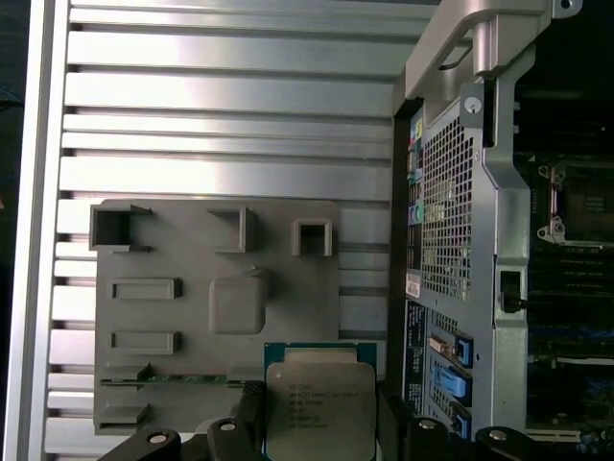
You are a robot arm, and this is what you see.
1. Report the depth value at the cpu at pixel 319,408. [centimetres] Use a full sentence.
The estimated depth of the cpu at pixel 319,408 from the camera is 14.1 centimetres.
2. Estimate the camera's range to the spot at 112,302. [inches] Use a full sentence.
The spot at 112,302 has a depth from the camera of 13.3 inches.
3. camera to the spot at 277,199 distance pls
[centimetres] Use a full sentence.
From the viewpoint of this photo, the spot at 277,199 is 35.0 centimetres away.
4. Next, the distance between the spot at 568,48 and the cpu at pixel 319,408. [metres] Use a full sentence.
The real-world distance between the spot at 568,48 and the cpu at pixel 319,408 is approximately 0.285 metres.
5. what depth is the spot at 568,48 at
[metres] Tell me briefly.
The spot at 568,48 is at a depth of 0.258 metres.
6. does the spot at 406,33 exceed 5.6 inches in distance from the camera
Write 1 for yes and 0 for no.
1
